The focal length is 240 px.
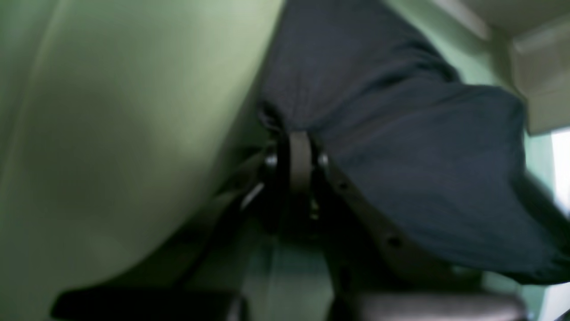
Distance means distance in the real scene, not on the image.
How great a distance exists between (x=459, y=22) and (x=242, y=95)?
20.91 inches

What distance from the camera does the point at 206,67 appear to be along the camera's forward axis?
0.908 ft

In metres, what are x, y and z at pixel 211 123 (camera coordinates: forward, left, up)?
(0.269, 0.087, 0.044)

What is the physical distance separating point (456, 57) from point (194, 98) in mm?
522

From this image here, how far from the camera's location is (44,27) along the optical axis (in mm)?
219

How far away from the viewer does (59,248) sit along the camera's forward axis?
0.656 feet

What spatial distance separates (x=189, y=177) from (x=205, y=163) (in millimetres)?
21

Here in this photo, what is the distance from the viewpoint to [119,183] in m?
0.225

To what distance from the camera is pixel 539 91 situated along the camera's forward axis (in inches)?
22.48

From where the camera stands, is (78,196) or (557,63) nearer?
(78,196)

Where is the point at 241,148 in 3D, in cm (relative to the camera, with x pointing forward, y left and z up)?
(27.8, 5.6, 1.7)

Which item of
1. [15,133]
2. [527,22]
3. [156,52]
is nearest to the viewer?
[15,133]

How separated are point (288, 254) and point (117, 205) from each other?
0.181 meters

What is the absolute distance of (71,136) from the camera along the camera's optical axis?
8.46 inches

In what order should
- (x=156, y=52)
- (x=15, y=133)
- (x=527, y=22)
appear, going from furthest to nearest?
(x=527, y=22)
(x=156, y=52)
(x=15, y=133)

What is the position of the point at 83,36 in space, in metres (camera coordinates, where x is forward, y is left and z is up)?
(0.231, 0.200, 0.123)

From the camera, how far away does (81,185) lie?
0.698 ft

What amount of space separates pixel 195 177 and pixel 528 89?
790 mm

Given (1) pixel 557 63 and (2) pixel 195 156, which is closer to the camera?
(2) pixel 195 156

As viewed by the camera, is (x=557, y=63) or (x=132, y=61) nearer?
(x=132, y=61)

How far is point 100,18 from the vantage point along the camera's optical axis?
0.240 meters

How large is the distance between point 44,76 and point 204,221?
26.3 cm

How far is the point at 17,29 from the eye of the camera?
8.24 inches
